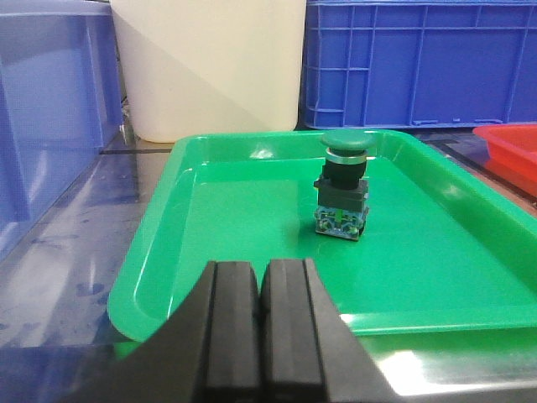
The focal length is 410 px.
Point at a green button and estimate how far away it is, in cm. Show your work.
Pixel: (344, 138)
Edges: (321, 140), (374, 140)
Span in pixels = 374 - 321 = 53 px
Physical span ≈ 3.5 cm
Distance from the camera = focal length · physical span / span in pixels = 410 · 3.5 / 53 = 27.1 cm
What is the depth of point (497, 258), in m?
0.278
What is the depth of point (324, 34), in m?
0.522
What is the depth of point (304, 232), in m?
0.317
